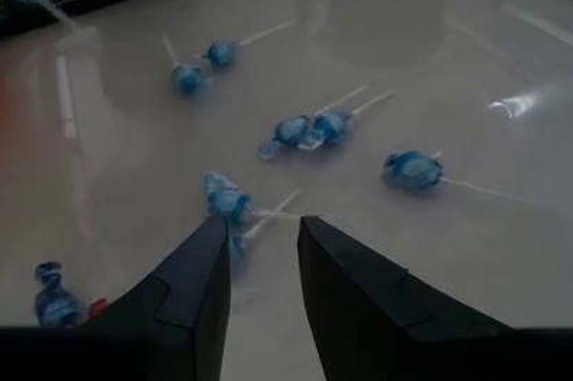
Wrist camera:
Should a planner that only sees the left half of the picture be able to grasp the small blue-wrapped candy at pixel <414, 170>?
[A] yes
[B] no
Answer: B
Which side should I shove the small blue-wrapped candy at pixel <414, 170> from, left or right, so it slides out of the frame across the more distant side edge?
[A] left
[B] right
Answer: B
